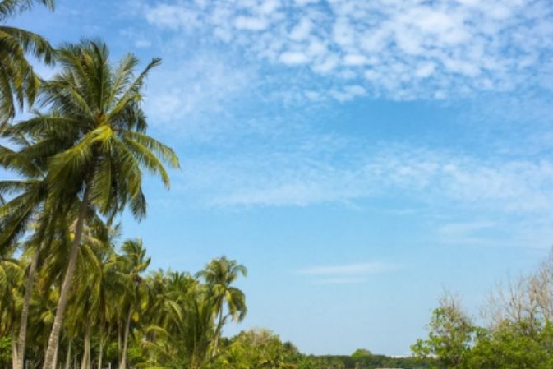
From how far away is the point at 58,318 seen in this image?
27880 millimetres

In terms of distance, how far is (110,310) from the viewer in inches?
2093

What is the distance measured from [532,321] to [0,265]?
2877 cm

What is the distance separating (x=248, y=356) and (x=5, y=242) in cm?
4751

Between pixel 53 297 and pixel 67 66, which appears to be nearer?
pixel 67 66

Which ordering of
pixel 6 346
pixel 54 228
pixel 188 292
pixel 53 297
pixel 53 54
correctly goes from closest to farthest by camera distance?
1. pixel 53 54
2. pixel 54 228
3. pixel 188 292
4. pixel 53 297
5. pixel 6 346

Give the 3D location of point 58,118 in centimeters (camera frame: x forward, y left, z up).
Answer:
(2756, 859, 262)

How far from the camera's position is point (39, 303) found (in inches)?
2183

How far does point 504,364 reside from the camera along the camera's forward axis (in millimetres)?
26885

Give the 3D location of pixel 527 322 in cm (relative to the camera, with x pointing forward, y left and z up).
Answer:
(2974, -1129, -620)

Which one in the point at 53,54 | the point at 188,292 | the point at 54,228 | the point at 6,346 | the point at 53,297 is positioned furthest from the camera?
the point at 6,346

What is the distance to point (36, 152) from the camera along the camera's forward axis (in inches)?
1105

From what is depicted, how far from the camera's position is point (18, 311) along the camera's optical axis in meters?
53.2

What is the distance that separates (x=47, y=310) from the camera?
2195 inches

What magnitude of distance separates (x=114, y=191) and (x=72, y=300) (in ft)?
61.8

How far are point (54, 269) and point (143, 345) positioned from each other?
40.6ft

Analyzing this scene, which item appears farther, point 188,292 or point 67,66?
point 188,292

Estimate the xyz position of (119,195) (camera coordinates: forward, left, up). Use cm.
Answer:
(2873, 647, -43)

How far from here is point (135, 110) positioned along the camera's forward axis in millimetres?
29532

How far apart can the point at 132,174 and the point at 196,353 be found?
660 inches

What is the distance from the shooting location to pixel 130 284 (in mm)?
54353

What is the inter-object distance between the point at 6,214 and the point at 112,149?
6514mm

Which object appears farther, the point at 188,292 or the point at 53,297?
the point at 53,297
